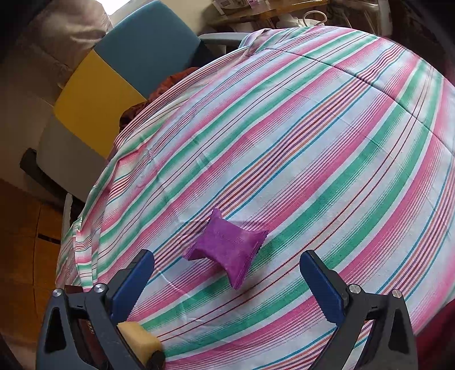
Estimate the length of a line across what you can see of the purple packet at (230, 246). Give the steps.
Actual span ~ 4.7 cm
Edge pixels: (203, 230), (252, 260)
Span in the image = sqrt((252 - 203)**2 + (260 - 230)**2) = 57 px
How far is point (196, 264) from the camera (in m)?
0.17
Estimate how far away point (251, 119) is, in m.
0.21
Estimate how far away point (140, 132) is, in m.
0.30
